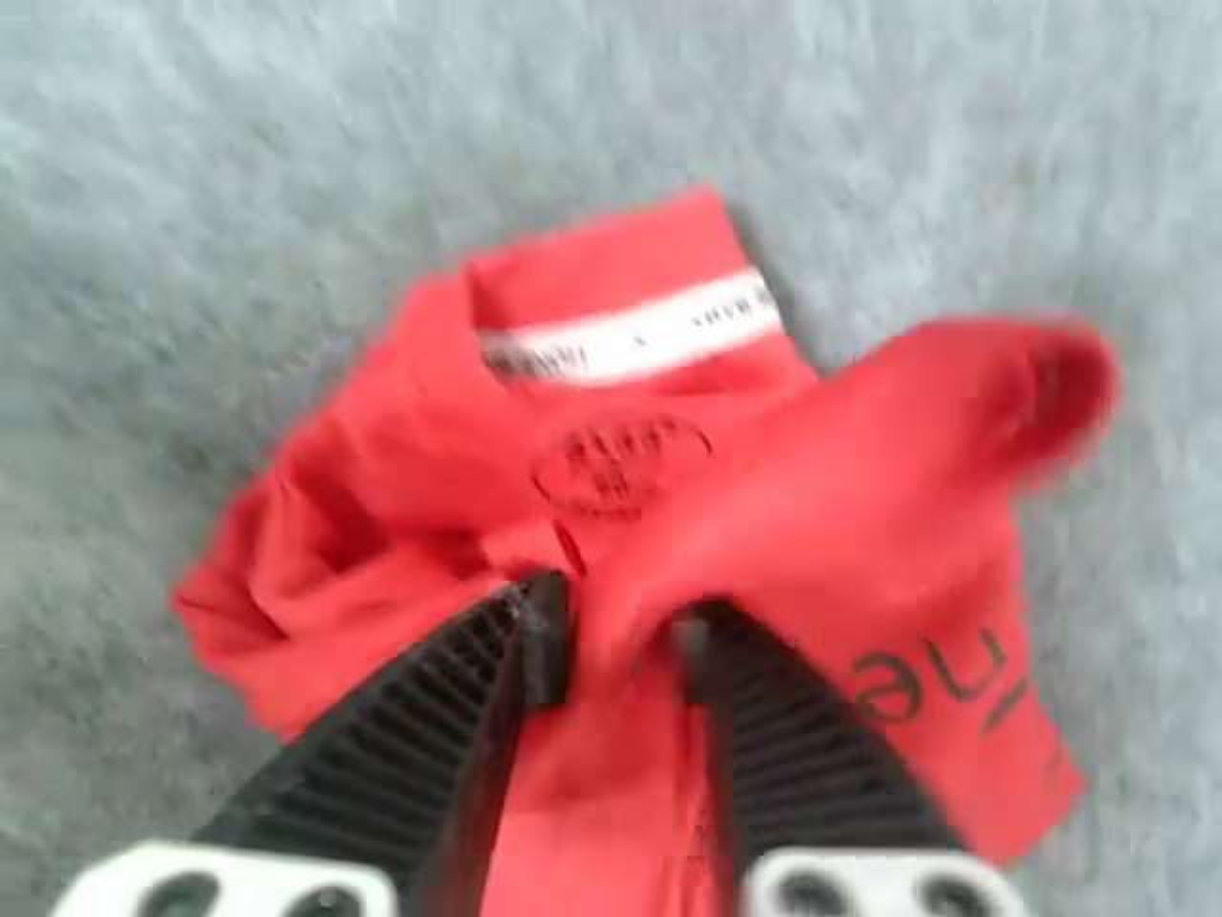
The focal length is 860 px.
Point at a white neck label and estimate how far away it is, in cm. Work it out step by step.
Position in the image: (680, 329)
Edges: (625, 312), (640, 377)
Size in the image = sqrt((640 - 625)^2 + (377 - 312)^2) = 67 px
Actual size: about 1.2 cm
Distance from the camera = focal length * actual size / size in the image = 860 * 1.2 / 67 = 15.4 cm
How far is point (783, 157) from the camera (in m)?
0.17
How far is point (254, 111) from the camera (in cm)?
16.1
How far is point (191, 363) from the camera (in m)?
0.17
